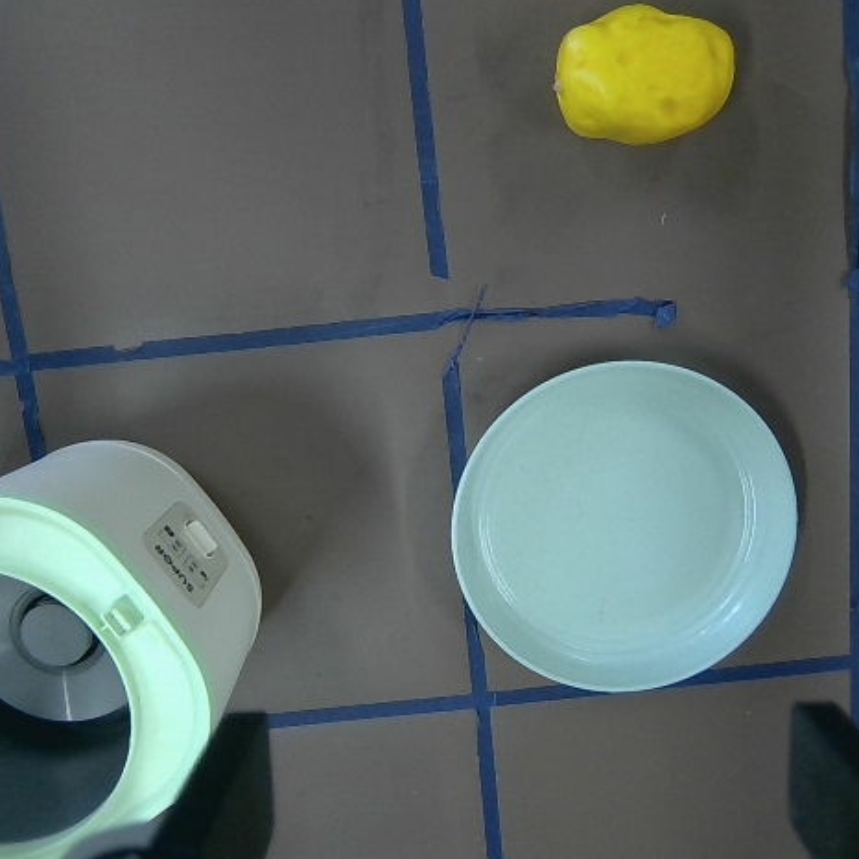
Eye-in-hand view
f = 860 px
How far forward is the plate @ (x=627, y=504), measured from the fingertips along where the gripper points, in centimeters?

About 34.6 centimeters along the axis.

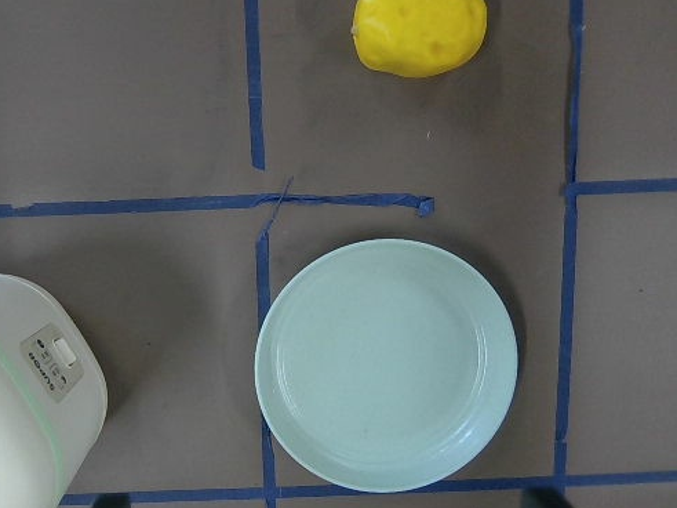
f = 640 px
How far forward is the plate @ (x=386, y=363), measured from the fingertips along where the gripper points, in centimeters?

About 34.0 centimeters along the axis.

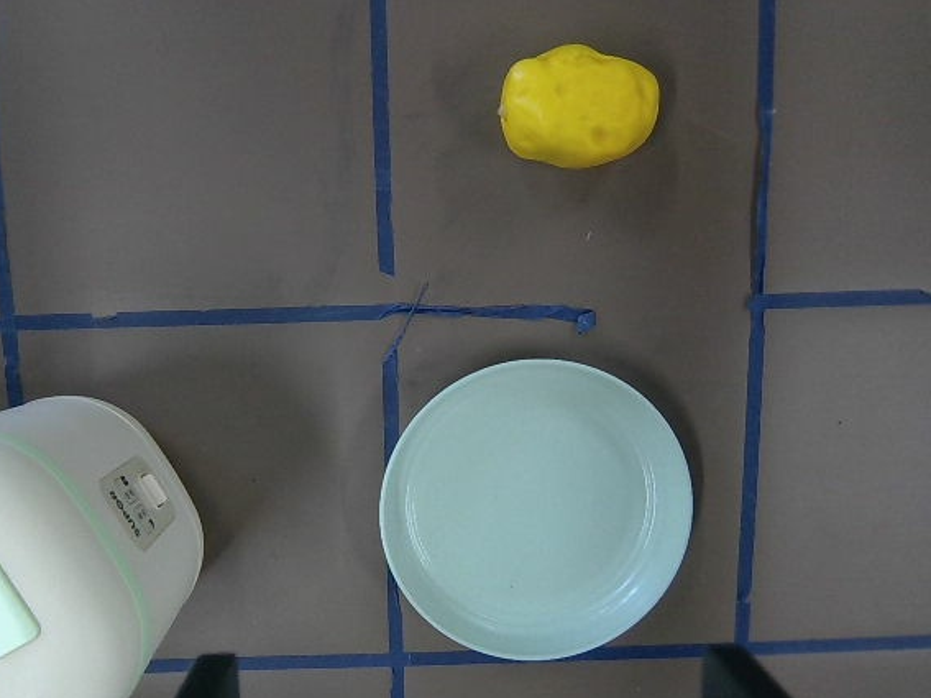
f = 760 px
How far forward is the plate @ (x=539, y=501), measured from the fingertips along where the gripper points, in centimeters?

About 33.9 centimeters along the axis.

